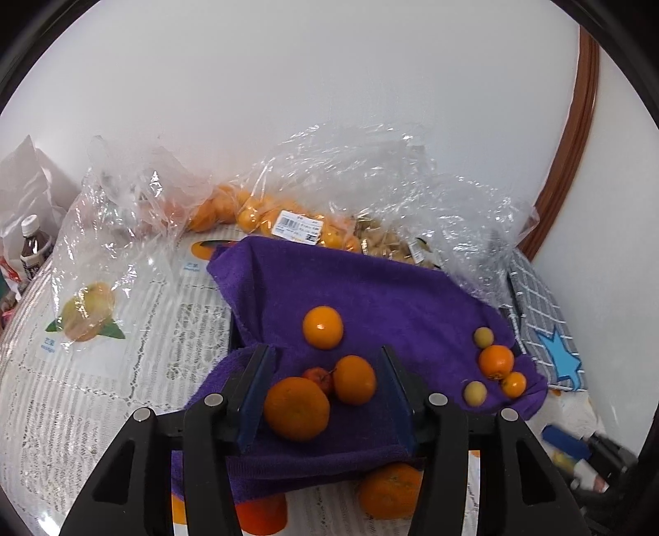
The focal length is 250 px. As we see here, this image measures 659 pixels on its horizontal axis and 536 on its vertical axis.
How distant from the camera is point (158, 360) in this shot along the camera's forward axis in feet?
0.500

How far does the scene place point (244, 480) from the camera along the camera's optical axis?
0.103 meters

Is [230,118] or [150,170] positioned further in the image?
[230,118]

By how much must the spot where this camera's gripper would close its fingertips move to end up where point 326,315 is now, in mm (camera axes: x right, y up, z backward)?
(1, 12, -68)

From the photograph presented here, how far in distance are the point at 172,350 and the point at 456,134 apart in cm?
54.2

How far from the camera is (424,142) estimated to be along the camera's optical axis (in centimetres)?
37.9

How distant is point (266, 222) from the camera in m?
0.311

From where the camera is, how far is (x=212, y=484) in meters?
0.042

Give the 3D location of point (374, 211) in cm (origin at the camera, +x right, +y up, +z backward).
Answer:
(7.2, 11.4, -36.5)

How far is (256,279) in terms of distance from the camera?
22.6cm

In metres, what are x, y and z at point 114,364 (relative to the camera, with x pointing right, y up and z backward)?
(-0.156, -0.057, -0.132)

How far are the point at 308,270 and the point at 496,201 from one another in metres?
0.259

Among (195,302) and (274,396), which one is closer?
(274,396)

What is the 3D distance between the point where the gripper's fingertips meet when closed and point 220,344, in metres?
0.100

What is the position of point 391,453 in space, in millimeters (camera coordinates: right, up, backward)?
(38, -97, -122)

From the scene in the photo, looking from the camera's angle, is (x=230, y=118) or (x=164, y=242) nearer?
(x=164, y=242)

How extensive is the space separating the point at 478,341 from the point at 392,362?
0.241m

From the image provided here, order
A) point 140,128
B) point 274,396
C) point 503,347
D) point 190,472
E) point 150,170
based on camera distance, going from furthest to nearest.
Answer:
point 140,128
point 503,347
point 150,170
point 274,396
point 190,472

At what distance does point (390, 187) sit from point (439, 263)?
137 millimetres

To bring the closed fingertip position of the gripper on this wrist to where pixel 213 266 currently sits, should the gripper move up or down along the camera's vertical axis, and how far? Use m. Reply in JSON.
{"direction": "up", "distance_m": 0.054}

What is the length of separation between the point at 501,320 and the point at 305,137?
367mm

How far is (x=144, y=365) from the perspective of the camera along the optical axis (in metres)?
0.144

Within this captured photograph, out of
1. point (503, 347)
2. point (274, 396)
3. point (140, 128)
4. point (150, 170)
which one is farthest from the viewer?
point (140, 128)

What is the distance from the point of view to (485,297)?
31.3 centimetres

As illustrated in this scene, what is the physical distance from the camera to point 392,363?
0.322 feet

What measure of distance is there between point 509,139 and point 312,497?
2.230 feet

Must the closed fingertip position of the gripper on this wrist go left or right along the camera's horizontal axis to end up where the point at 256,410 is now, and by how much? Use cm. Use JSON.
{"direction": "left", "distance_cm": 2.5}
